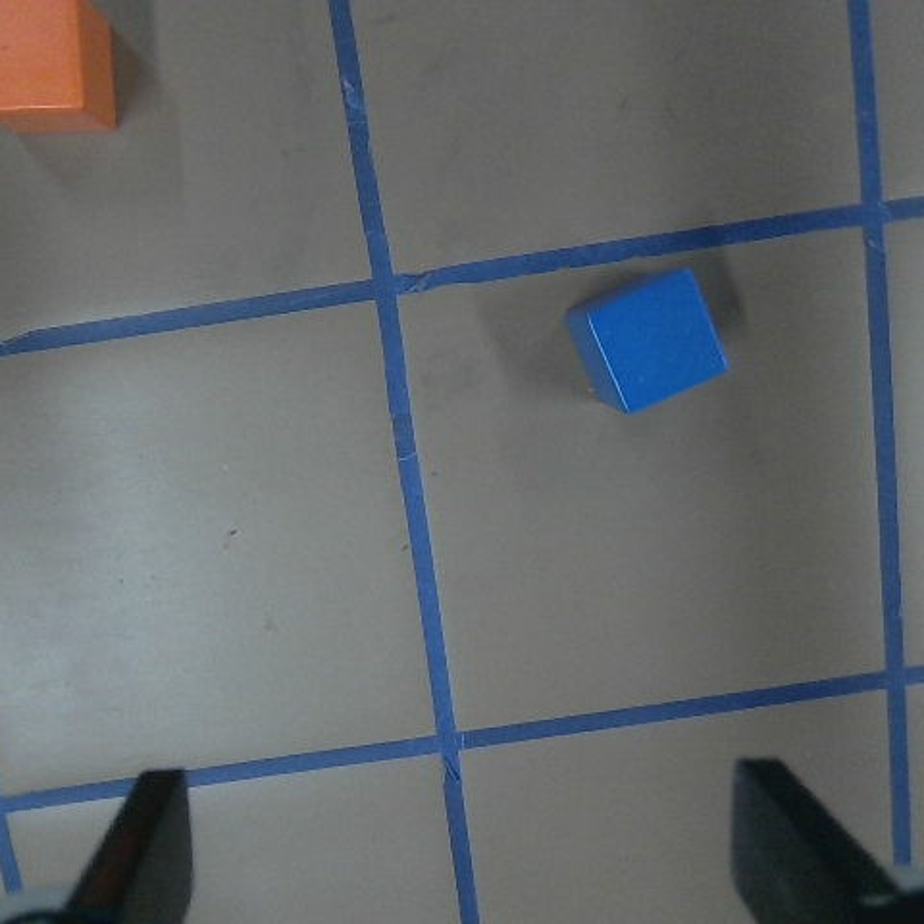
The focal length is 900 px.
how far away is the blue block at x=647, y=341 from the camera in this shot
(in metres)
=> 0.390 metres.
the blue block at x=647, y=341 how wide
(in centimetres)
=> 6.0 centimetres.
